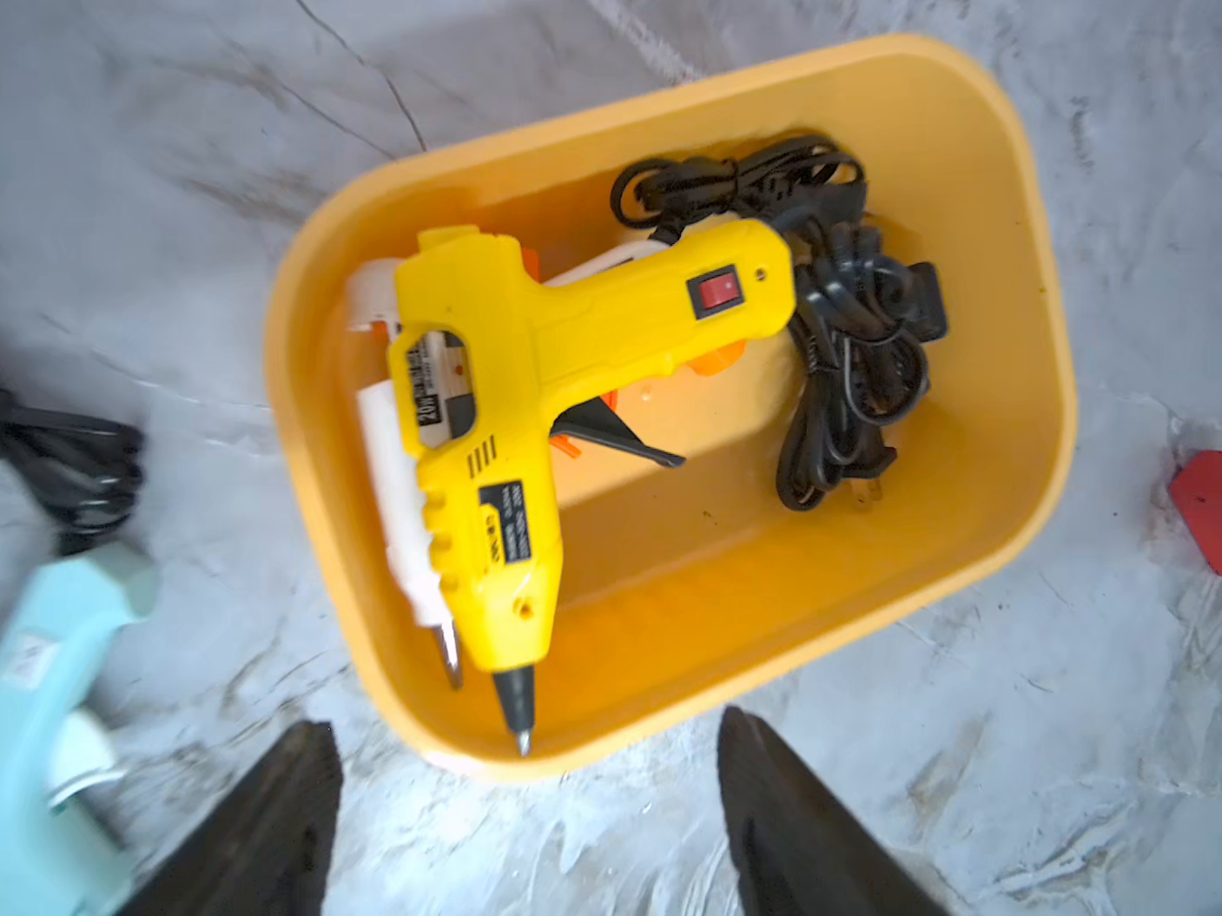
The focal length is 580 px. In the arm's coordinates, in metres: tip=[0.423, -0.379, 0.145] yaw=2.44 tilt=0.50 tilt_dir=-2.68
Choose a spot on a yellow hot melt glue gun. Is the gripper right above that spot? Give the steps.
Yellow hot melt glue gun: pixel (559, 345)
Going straight down, the gripper lands at: (482, 622)
Offset right in the picture ≈ 0.021 m
Offset up in the picture ≈ 0.067 m
Picture right, in the arm's axes = (cos(yaw), sin(yaw)) = (cos(2.44), sin(2.44)) = (-0.764, 0.645)
Picture up, in the arm's axes = (-sin(yaw), cos(yaw)) = (-0.645, -0.764)
Move = offset right · picture right + offset up · picture up = 0.021 · (-0.764, 0.645) + 0.067 · (-0.645, -0.764) = (-0.059, -0.038) m
New position = tip + move = (0.423, -0.379) + (-0.059, -0.038) = (0.364, -0.417) m
Distance to move = √((-0.059)² + (-0.038)²) = 0.070 m
Lined up (within 0.02 m)? 0.070 ≥ 0.02, so no
